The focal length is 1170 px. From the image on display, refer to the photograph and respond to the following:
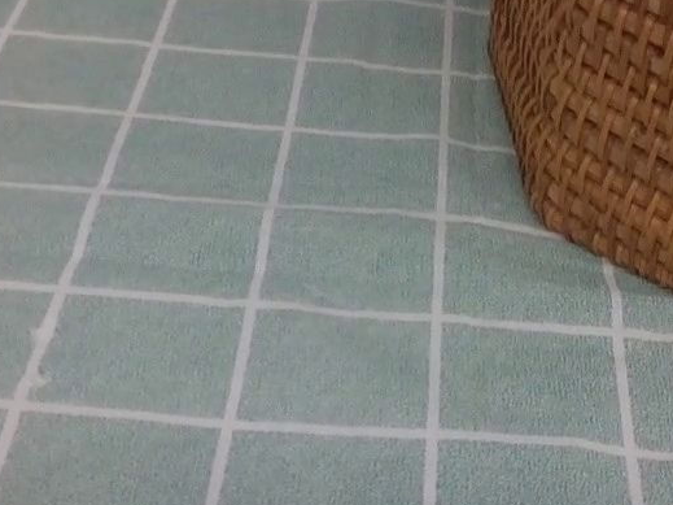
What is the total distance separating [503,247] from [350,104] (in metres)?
0.076

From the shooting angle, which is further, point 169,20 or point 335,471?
point 169,20

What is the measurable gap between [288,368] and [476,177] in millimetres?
94

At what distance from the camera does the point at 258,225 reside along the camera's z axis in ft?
1.075

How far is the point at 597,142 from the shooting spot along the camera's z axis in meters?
0.308

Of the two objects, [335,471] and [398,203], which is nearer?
[335,471]

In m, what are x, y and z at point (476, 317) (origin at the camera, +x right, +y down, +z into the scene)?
(0.037, 0.017, 0.305)

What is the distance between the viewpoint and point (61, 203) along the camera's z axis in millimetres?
332

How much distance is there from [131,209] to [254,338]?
59mm

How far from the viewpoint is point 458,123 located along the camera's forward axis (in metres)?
0.366

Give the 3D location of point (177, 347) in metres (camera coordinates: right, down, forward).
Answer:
(-0.040, 0.024, 0.294)

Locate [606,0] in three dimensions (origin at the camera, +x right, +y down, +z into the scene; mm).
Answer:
(67, -62, 289)

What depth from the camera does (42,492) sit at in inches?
10.34

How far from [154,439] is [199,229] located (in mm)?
72

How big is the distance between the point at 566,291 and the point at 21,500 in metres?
0.148

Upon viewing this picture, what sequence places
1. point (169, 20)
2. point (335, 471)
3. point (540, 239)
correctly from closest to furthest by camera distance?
point (335, 471)
point (540, 239)
point (169, 20)

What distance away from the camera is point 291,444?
273 millimetres

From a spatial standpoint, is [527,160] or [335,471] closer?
[335,471]

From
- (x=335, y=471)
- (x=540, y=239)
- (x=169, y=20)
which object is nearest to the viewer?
(x=335, y=471)

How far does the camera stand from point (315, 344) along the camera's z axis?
0.296 meters

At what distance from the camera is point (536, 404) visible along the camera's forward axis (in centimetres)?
28.4

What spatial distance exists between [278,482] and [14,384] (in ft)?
0.226

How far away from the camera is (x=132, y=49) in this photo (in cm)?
38.4
